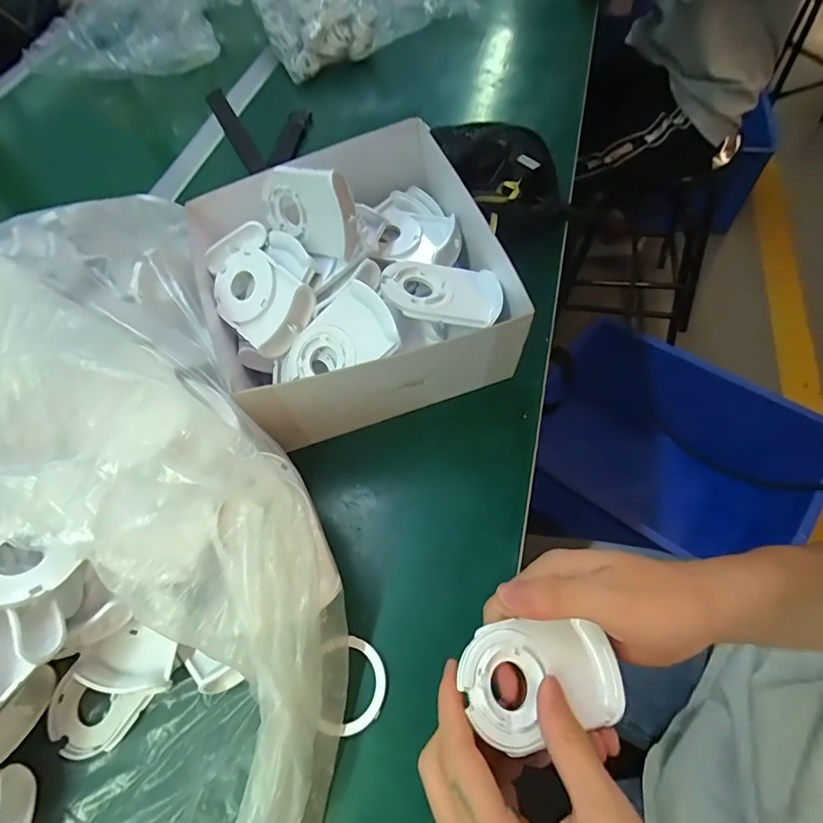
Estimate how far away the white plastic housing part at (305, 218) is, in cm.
33.6
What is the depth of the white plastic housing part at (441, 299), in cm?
33.6
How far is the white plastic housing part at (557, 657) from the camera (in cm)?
24.0
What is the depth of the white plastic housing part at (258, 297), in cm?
34.7
